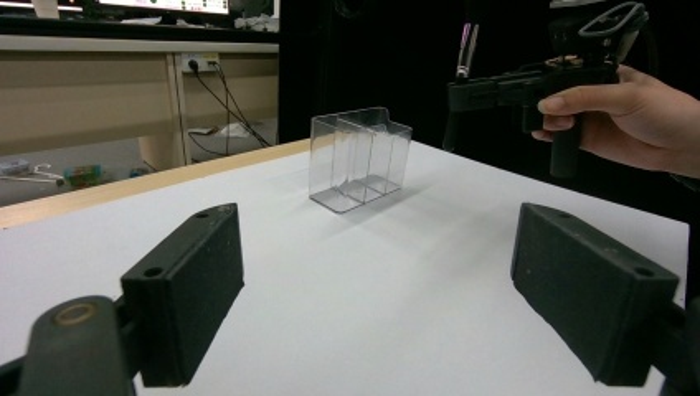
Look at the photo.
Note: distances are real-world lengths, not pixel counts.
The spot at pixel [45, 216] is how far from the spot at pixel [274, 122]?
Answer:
around 1648 mm
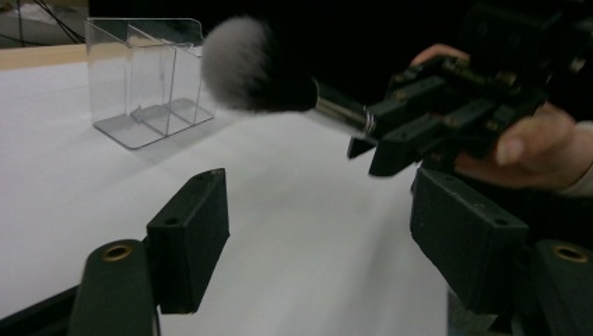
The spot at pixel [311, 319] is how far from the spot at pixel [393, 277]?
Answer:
around 98 mm
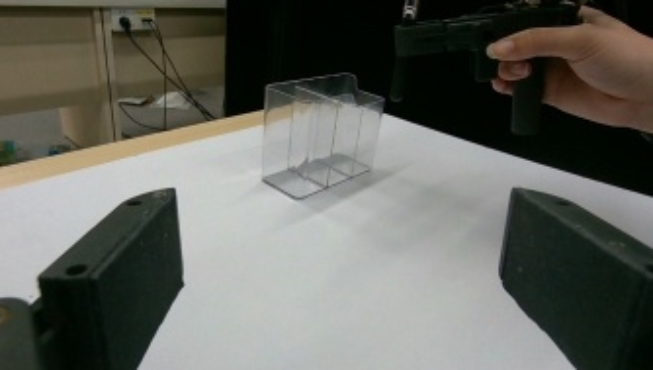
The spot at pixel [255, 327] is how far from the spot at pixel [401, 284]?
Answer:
around 121 mm
